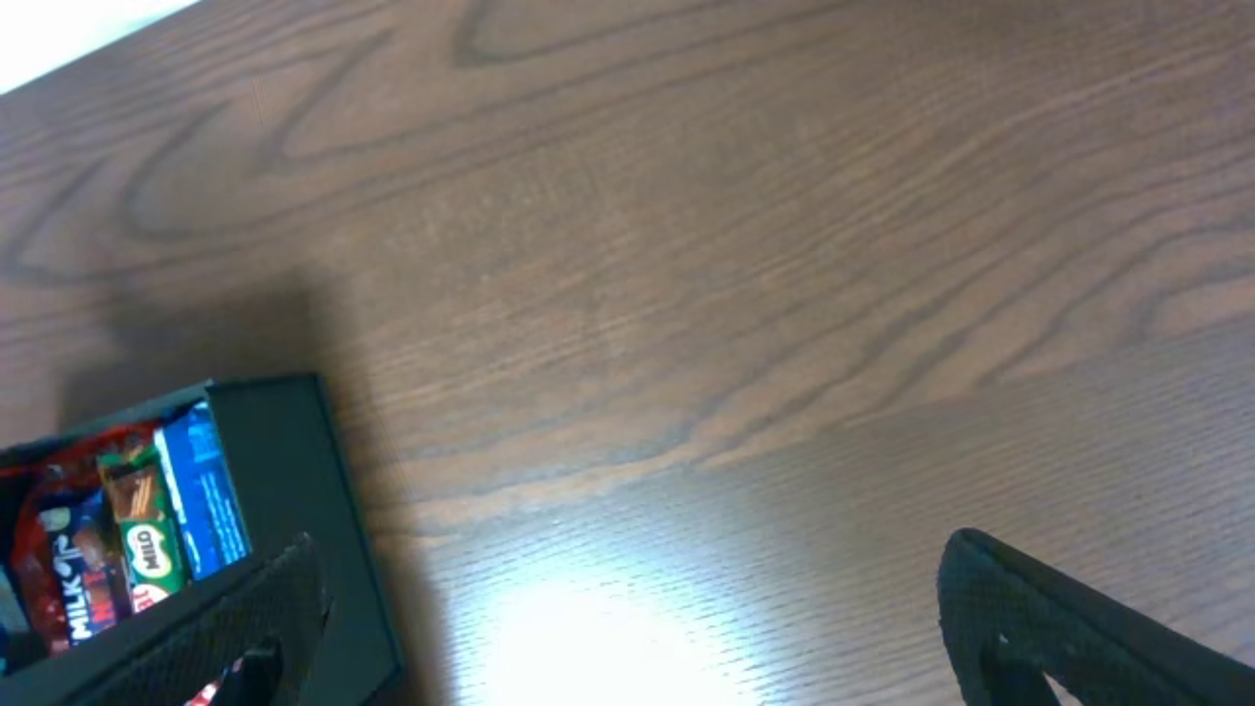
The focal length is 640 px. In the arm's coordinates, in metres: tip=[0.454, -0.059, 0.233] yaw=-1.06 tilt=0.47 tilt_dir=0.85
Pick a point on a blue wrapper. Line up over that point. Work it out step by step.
Blue wrapper: at (202, 497)
Where the gripper would land: (700, 421)
Gap right in the image ≈ -0.234 m
Gap up in the image ≈ -0.035 m
Image right, in the arm's axes = (cos(yaw), sin(yaw)) = (cos(-1.06), sin(-1.06)) = (0.489, -0.872)
Image up, in the arm's axes = (-sin(yaw), cos(yaw)) = (0.872, 0.489)
Move = gap right × image right + gap up × image up = -0.234 × (0.489, -0.872) + (-0.035) × (0.872, 0.489) = (-0.145, 0.187) m
Target = tip + move = (0.454, -0.059) + (-0.145, 0.187) = (0.309, 0.128) m
Distance to move = √((-0.145)² + 0.187²) = 0.237 m
Lined up before the move (within 0.02 m)? 0.237 ≥ 0.02, so no
